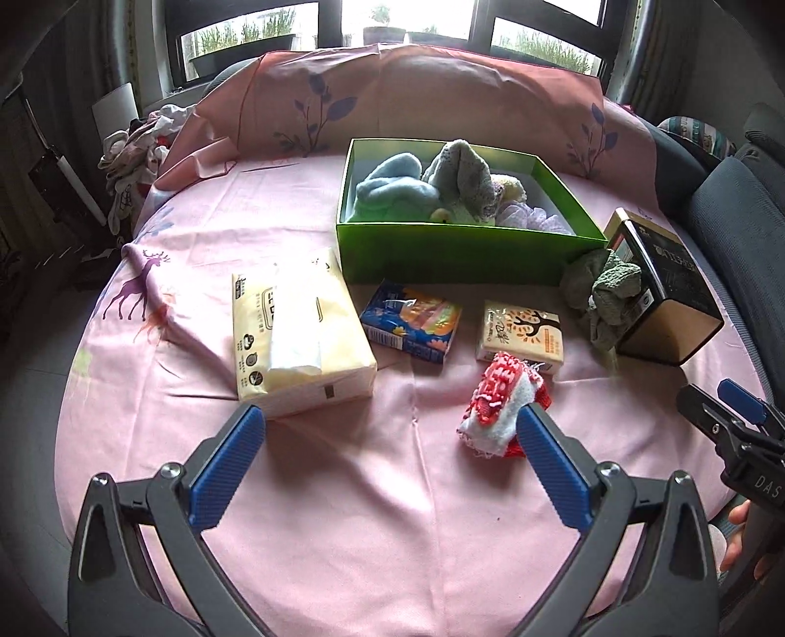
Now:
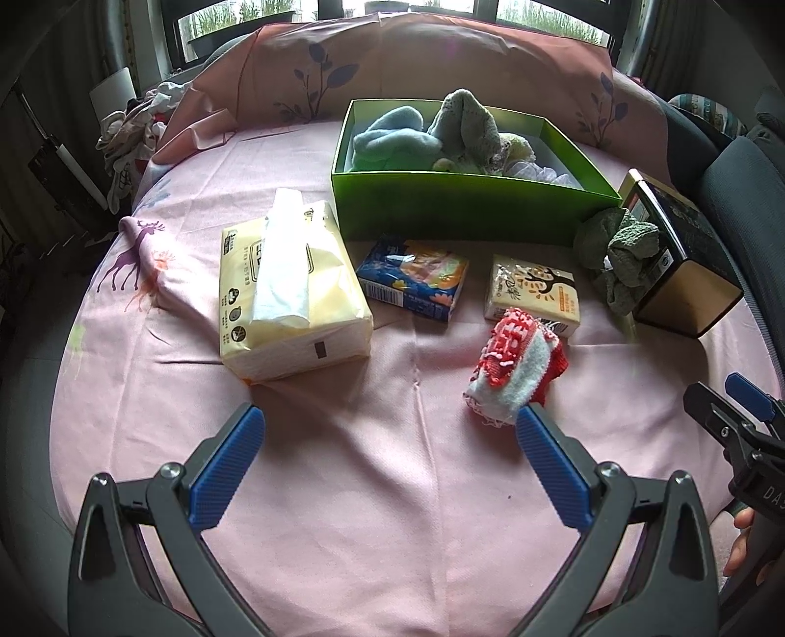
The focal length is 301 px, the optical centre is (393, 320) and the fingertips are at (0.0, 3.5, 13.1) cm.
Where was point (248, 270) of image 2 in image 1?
[261, 317]
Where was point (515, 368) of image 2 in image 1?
[503, 408]
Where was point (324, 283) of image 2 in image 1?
[332, 333]
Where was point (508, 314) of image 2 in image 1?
[497, 359]
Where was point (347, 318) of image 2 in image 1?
[354, 366]
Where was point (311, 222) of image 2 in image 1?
[316, 267]
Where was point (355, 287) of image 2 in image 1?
[361, 336]
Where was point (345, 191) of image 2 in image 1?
[348, 239]
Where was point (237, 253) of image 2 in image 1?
[249, 299]
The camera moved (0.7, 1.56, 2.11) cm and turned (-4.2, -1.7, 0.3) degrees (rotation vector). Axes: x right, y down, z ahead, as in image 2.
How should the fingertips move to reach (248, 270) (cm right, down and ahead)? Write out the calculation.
In image 1: (261, 317)
Lens distortion: too large to triangulate
Estimated depth ≈ 16.9 cm
Right of the camera ≈ -9.0 cm
Down from the camera ≈ -3.1 cm
Offset = (right, down, depth) - fingertips = (-9.0, -3.1, 16.9) - (0.0, 3.5, 13.1) = (-9.0, -6.6, 3.8) cm
Between the fingers? no
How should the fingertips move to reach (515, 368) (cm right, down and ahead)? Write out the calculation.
In image 1: (503, 408)
Lens distortion: too large to triangulate
Estimated depth ≈ 16.0 cm
Right of the camera ≈ 6.9 cm
Down from the camera ≈ 2.7 cm
Offset = (right, down, depth) - fingertips = (6.9, 2.7, 16.0) - (0.0, 3.5, 13.1) = (6.9, -0.8, 2.9) cm
Between the fingers? no
